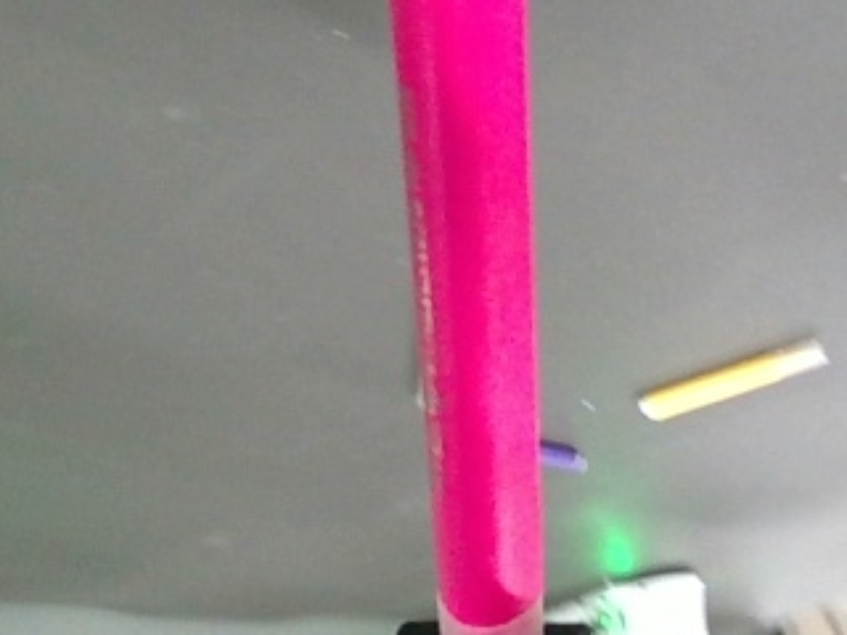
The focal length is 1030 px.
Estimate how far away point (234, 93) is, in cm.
36.5
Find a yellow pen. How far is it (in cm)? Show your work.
Position in the image: (731, 382)
Opposite edges: (642, 411), (823, 349)
Span in the image = √((823 - 642)² + (411 - 349)²) = 191 px
Real span ≈ 13.1 cm
Distance = focal length · real span / span in the image = 1030 · 13.1 / 191 = 70.6 cm
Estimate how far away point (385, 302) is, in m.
0.521
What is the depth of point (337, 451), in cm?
68.2
